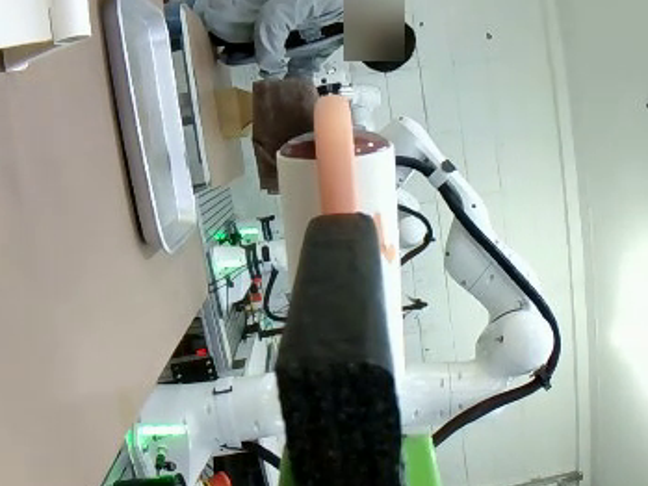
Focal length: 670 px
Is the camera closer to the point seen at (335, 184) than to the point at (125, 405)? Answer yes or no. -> yes
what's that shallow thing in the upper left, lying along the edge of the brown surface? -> it's a silver metal tray.
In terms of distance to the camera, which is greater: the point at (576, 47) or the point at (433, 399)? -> the point at (576, 47)
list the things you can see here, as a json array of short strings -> ["mug", "black gripper finger", "metal tray", "brown tabletop", "white robot arm", "black cable", "green lights", "person", "tiled floor", "white wall"]
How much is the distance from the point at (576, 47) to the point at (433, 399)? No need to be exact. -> 3212 mm
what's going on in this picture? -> a gripper is up against a white mug with a pinkish-orange handle, next to a table with a metal tray, with white robot arms and a person in the background.
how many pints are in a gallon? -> 8 pints
